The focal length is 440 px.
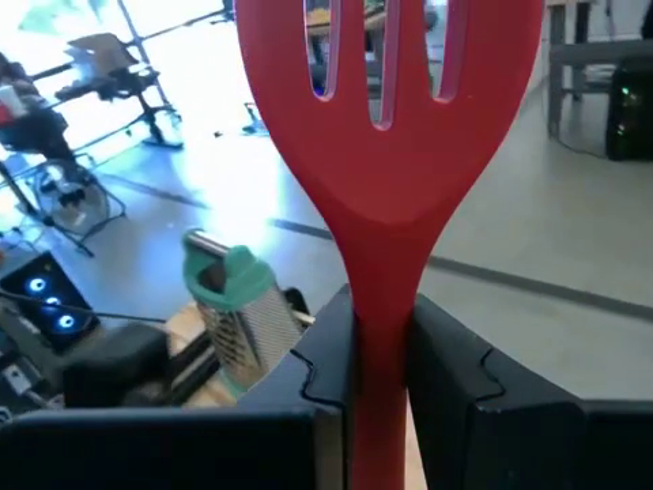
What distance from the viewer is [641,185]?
2.200 meters

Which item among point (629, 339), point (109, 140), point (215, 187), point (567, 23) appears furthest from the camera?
point (109, 140)

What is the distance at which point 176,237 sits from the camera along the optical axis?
10.021ft

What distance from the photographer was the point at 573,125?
285.5cm

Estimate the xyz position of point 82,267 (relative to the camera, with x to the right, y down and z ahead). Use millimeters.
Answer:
(-1620, 149, 2991)

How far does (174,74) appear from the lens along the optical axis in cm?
448.2

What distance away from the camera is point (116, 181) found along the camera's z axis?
4238 millimetres

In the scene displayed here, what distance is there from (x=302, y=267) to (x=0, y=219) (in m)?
2.669

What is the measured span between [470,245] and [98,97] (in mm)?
3719

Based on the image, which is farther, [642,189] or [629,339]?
[642,189]

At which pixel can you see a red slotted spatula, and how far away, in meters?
[385,162], 0.082 meters

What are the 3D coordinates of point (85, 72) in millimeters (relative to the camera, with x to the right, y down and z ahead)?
(-2175, -1553, 4031)

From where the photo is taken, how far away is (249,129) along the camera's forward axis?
14.723 ft

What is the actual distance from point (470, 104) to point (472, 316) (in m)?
1.826

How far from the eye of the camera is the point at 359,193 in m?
0.084

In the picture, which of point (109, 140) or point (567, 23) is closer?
point (567, 23)

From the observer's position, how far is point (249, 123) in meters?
4.480

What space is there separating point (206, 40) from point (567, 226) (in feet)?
12.910
